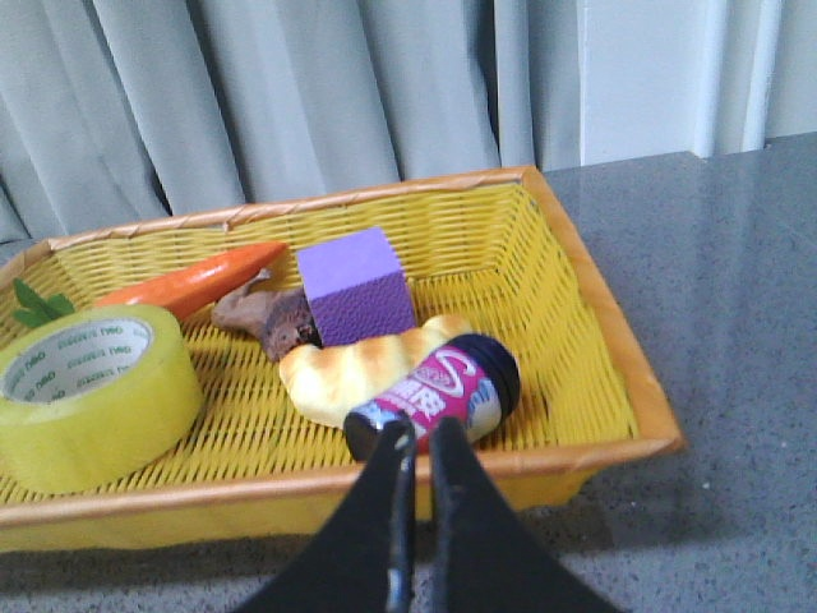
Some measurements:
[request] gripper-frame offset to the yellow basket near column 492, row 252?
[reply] Move 6.2 centimetres right, 6.1 centimetres down and 33.7 centimetres forward.
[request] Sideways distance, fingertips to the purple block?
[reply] Something like 3.1 centimetres left.
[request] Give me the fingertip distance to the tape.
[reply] 26.6 centimetres away.
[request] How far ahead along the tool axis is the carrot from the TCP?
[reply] Estimated 31.6 centimetres.
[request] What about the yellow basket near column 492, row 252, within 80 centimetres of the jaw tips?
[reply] yes
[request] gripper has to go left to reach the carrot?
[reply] yes
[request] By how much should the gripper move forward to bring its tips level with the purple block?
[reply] The purple block is 24.4 centimetres ahead.
